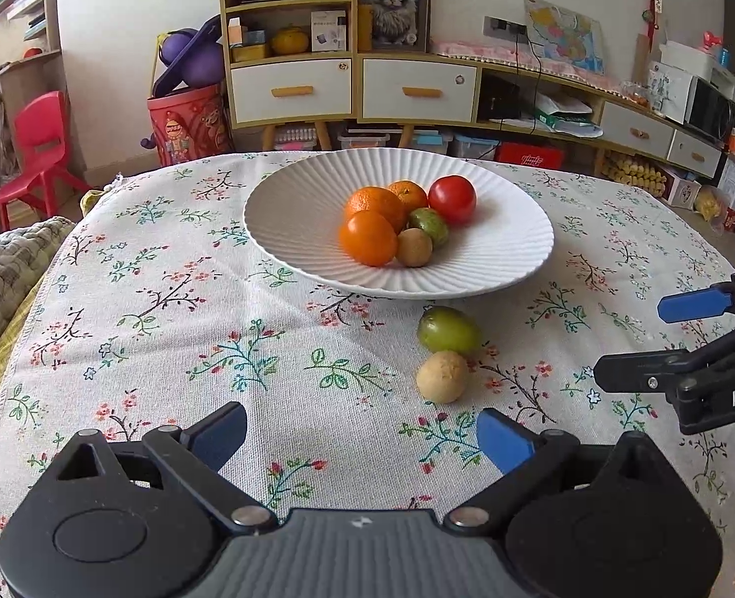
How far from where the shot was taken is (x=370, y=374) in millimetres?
183

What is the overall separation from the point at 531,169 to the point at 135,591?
542 millimetres

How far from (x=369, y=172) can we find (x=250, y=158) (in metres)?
0.162

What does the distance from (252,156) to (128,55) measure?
1235mm

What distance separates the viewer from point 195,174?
0.353 m

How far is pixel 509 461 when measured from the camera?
10.0 centimetres

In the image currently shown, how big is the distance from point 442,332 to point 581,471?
11.1 centimetres

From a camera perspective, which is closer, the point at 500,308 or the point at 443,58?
the point at 500,308

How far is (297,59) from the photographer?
912 millimetres

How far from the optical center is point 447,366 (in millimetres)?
164

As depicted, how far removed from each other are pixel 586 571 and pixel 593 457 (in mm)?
47

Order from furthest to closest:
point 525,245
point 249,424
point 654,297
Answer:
point 654,297 > point 525,245 > point 249,424

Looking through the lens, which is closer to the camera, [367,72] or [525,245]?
[525,245]

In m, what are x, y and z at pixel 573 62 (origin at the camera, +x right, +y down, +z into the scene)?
(0.848, -0.990, 1.126)

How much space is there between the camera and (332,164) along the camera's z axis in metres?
0.307

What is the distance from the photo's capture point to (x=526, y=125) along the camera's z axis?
1.120 meters

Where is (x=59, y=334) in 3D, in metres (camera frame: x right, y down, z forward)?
(-0.210, 0.020, 0.188)

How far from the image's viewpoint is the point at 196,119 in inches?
38.84

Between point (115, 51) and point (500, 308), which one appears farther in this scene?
point (115, 51)

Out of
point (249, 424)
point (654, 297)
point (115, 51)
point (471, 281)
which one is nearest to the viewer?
point (249, 424)

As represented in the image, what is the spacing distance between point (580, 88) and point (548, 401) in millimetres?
1358

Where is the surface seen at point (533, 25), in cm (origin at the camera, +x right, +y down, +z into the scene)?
(64.5, -107.5, 104.2)

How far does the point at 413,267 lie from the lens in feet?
0.786
